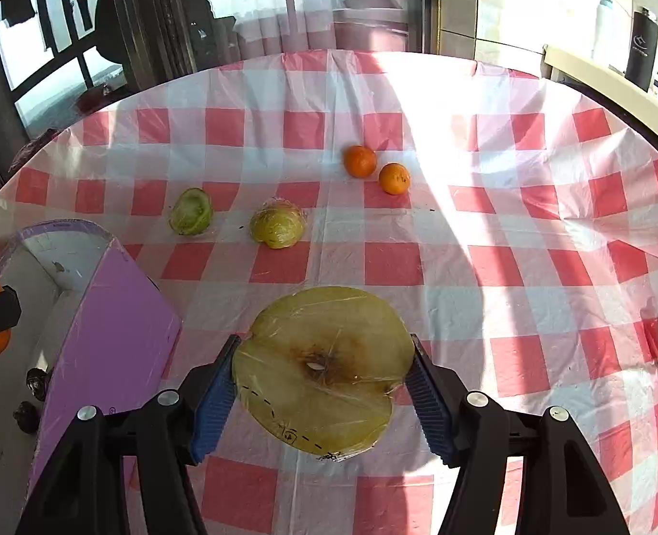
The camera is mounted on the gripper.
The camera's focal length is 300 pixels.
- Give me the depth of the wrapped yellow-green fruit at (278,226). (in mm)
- Roughly 301 mm from the viewpoint.
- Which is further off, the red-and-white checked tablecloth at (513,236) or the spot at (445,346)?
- The red-and-white checked tablecloth at (513,236) is further away.
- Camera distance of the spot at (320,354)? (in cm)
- It's 9.9 cm away.
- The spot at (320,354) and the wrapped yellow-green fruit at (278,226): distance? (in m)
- Close to 0.220 m.
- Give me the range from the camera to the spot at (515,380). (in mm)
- The depth is 202 mm.
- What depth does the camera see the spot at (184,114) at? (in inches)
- It's 13.1 in away.
